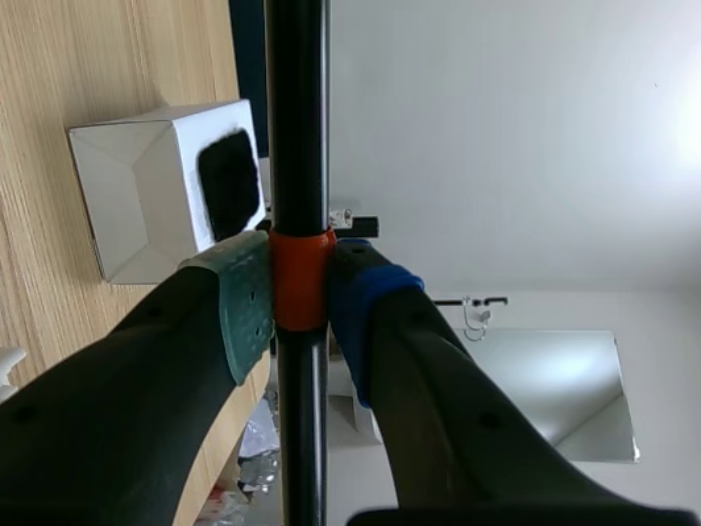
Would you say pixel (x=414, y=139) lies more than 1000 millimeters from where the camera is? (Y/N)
Y

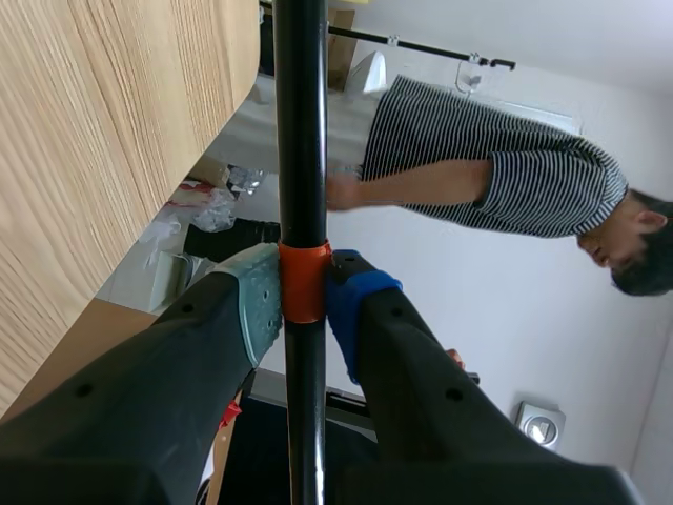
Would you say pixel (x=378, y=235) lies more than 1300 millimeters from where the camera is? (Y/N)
Y

